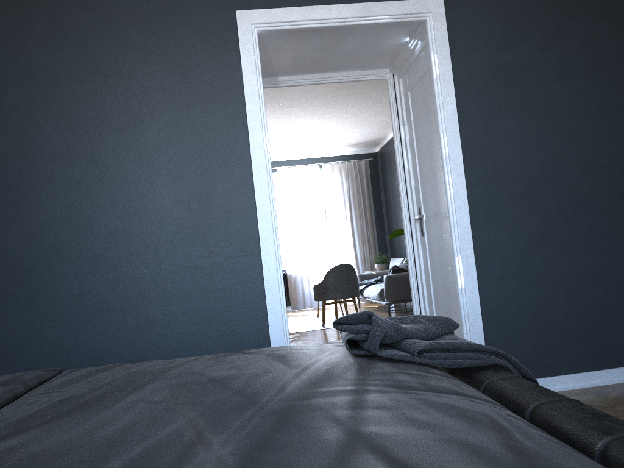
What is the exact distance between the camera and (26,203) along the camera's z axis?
2.83 metres

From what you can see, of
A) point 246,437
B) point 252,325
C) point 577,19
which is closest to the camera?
point 246,437

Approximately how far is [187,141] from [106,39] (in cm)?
69

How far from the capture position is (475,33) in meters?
3.10

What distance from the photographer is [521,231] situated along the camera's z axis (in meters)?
3.07

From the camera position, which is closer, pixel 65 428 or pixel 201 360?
pixel 65 428

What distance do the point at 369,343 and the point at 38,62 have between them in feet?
8.36

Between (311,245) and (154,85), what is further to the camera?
(311,245)

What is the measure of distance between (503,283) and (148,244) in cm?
197

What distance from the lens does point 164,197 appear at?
2.90 meters

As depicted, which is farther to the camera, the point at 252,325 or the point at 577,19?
the point at 577,19

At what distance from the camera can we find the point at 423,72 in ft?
11.4

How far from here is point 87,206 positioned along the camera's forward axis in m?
2.86

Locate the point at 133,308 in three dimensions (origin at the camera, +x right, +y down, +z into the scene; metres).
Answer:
(-0.94, 0.35, 2.85)

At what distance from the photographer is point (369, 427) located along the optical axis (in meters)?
0.79

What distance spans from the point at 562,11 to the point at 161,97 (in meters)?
2.36

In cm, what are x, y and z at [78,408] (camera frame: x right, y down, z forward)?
(-49, 35, 113)

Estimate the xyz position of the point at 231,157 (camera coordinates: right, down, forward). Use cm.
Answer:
(-44, -46, 294)

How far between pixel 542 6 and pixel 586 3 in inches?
10.9

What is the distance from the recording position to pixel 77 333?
282 centimetres

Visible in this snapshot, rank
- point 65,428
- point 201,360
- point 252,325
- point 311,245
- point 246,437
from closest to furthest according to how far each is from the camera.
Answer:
1. point 246,437
2. point 65,428
3. point 201,360
4. point 252,325
5. point 311,245

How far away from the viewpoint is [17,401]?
1359 mm

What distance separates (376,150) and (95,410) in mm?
10159
